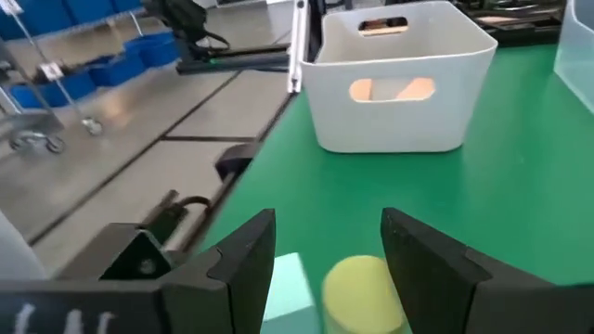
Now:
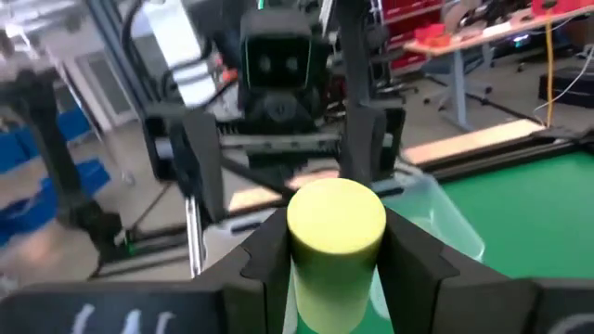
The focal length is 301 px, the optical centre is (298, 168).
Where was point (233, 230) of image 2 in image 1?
[363, 25]
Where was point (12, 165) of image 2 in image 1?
[101, 14]
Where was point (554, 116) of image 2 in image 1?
out of view
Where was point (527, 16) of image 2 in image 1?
out of view
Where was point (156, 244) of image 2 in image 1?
[244, 59]
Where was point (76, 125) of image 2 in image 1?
out of view
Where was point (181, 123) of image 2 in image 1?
moved
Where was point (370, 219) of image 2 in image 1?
moved
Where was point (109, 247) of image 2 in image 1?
[192, 48]
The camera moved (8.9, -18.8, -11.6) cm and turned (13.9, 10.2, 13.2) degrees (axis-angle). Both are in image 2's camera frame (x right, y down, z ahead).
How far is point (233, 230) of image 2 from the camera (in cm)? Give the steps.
Match in image 1: (363, 25)
Lens distortion: small
With the camera's turn undone = (363, 25) rotated by (-13.9, -10.2, -13.2) degrees = (283, 104)
Parallax in y = 104 - 230 = -126 px
Pixels from centre = 104 - 168 = -64 px
Depth = (focal length * move down - pixels from centre * move ahead) / parallax = (301 * (-18.8) - (-64) * (-11.6)) / (-126) = (-5658.8 - 742.4) / (-126) = -6401.2 / (-126) = 50.8 cm
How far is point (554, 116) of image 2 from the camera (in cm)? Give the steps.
Match in image 1: out of view, so can't triangulate
Estimated depth ≈ 226.4 cm
